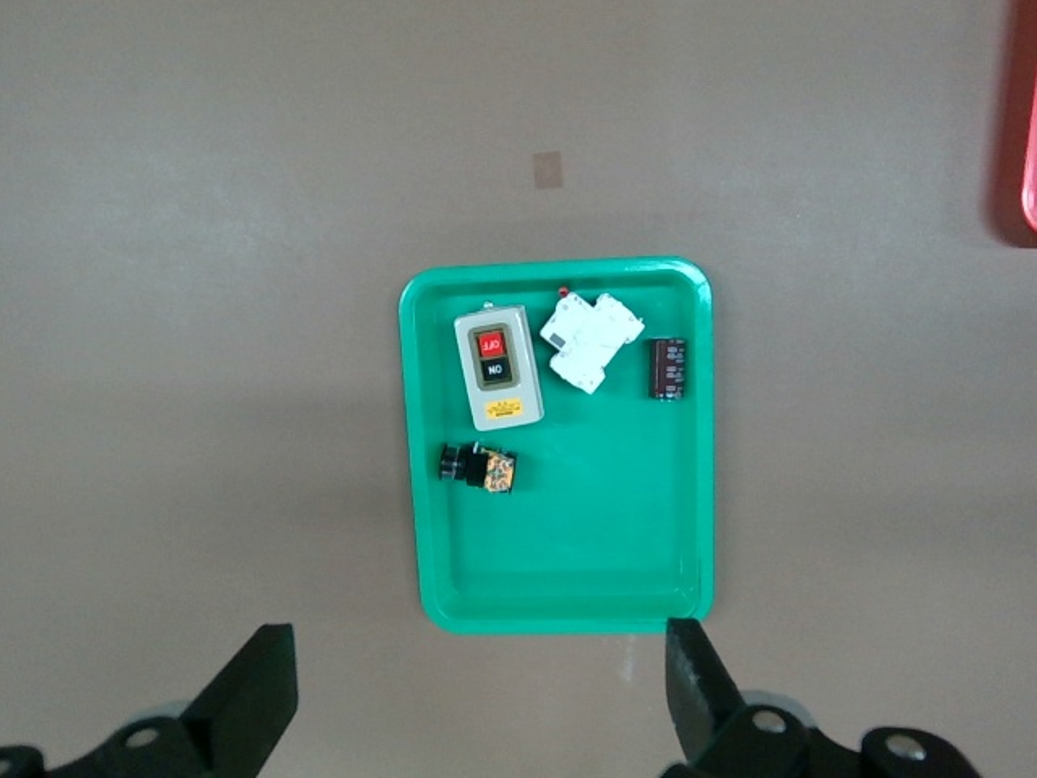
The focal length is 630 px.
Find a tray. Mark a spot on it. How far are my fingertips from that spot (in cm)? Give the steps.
Where the fingertips would meet: at (484, 633), depth: about 16.4 cm
Tray: at (600, 542), depth: about 58.3 cm
Forward = object depth - fingertip depth = 58.3 - 16.4 = 41.9 cm
Right of the fingertips: about 8.2 cm
Down from the fingertips: about 7.3 cm
Total distance = sqrt(forward^2 + right^2 + down^2) = sqrt(41.9^2 + 8.2^2 + 7.3^2) = 43.3 cm
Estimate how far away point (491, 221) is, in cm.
54.6
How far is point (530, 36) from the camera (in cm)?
51.9
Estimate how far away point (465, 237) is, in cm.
54.9
